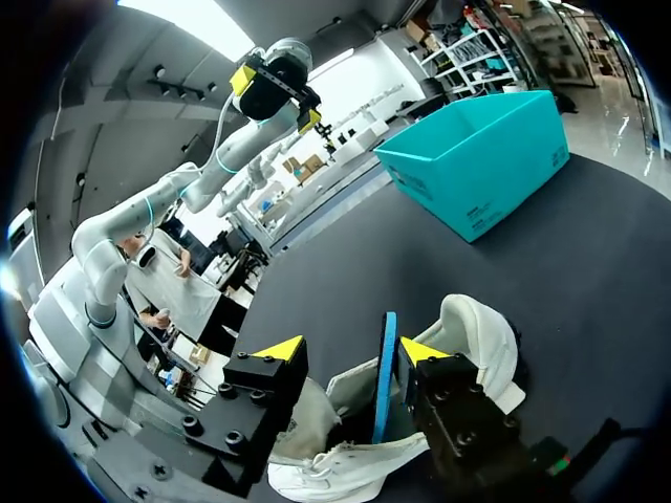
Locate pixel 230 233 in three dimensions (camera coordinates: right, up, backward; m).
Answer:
(-1.268, 0.257, -2.042)

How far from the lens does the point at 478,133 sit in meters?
0.21

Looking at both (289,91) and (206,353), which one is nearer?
(289,91)

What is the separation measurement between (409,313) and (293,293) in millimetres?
369

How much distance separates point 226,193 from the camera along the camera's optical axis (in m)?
1.64

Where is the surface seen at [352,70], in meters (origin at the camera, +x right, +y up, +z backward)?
(0.018, 3.917, -3.386)

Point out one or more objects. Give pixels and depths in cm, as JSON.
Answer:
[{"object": "thin blue insole", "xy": [387, 369], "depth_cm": 10.6}, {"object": "sneaker", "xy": [472, 336], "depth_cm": 10.3}]

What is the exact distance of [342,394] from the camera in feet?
0.49

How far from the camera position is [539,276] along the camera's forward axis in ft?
0.60

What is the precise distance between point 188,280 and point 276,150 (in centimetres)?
158.6

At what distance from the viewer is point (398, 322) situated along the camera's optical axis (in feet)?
0.93

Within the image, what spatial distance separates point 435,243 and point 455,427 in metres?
0.33

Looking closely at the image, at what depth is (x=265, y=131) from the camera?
428mm

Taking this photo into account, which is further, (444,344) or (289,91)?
(289,91)

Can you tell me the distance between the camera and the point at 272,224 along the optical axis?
9.097 ft

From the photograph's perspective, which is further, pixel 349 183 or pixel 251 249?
pixel 251 249

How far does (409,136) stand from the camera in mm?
520

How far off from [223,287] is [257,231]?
0.65m
